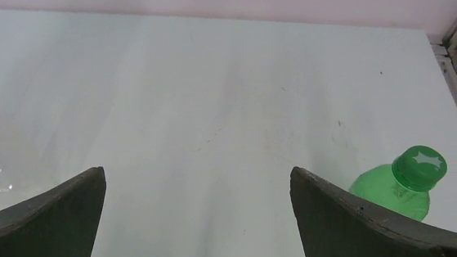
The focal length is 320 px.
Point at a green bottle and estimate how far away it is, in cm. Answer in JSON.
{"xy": [397, 187], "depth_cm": 25.5}
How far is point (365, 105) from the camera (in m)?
0.475
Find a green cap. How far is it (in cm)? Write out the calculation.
Pixel: (421, 166)
Endpoints: (403, 184), (436, 151)
Size in pixels = sqrt((436 - 403)^2 + (184 - 151)^2) = 47 px
True size ≈ 3.3 cm
Depth = focal length * true size / size in pixels = 320 * 3.3 / 47 = 22.5 cm
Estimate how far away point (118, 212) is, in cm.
39.3
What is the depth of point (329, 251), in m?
0.106
